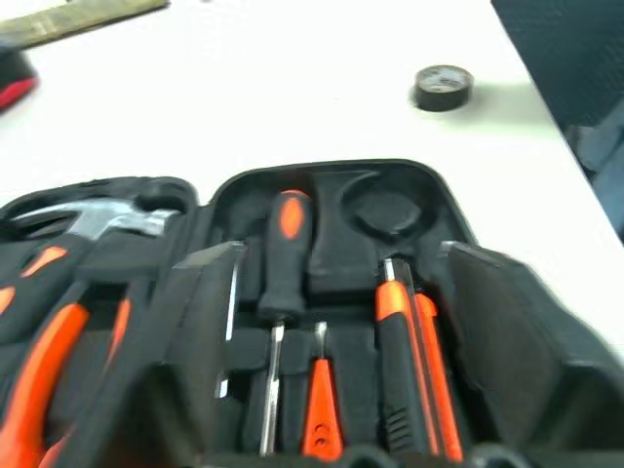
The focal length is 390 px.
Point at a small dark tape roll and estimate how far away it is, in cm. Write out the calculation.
Pixel: (444, 87)
Opposite edges: (414, 88), (471, 88)
Size in the image = 471 - 414 = 57 px
Actual size ≈ 4.6 cm
Depth = focal length · actual size / size in the image = 390 · 4.6 / 57 = 31.5 cm
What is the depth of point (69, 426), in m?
0.150
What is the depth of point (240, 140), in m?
0.313
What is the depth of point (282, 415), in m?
0.149
